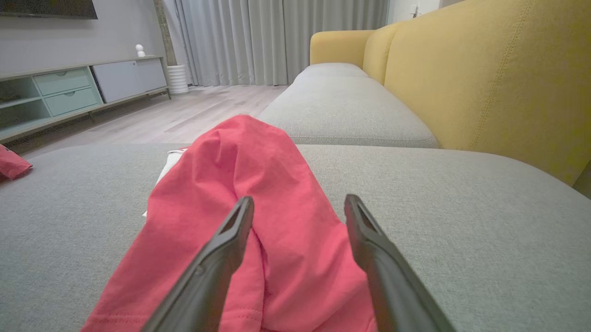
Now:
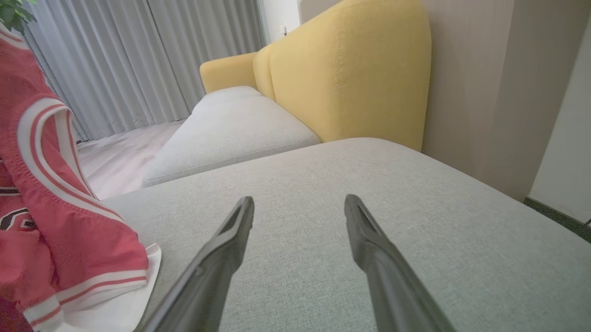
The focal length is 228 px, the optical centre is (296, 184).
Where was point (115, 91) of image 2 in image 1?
[230, 46]
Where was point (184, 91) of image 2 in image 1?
[289, 58]
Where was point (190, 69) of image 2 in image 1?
[301, 38]
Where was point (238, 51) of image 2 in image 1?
[353, 27]
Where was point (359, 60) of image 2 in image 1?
[537, 59]
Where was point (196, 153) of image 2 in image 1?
[300, 123]
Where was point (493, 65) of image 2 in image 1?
out of view
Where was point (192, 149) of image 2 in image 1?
[296, 117]
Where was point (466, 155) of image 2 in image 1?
out of view
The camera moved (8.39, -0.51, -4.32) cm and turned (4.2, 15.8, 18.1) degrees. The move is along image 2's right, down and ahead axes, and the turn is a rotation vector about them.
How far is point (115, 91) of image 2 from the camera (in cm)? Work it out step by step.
Same point in image 1: (230, 46)
Lens distortion: small
Corrected for the turn = (230, 46) rotated by (-4.2, -15.8, -18.1) degrees = (115, 89)
Parallax in y = 89 − 91 = -2 px, too small to triangulate
Estimated depth ≈ 312.3 cm
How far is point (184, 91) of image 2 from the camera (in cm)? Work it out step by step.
Same point in image 1: (289, 58)
Lens distortion: small
Corrected for the turn = (289, 58) rotated by (-4.2, -15.8, -18.1) degrees = (188, 89)
Parallax in x = 188 − 184 = 4 px, too small to triangulate
Estimated depth ≈ 333.1 cm
